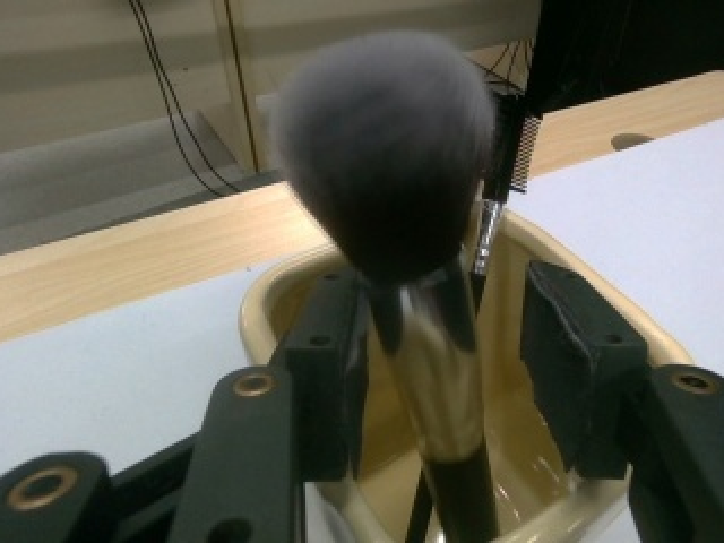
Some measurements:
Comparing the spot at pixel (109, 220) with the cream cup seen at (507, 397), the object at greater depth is the spot at pixel (109, 220).
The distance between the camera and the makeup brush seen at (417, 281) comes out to 8.3 cm.
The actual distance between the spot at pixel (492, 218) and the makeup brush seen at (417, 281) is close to 5.8 cm.
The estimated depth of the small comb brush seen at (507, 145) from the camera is 12.9 cm.
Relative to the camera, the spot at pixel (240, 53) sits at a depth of 129.1 cm.
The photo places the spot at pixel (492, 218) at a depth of 13.2 cm.
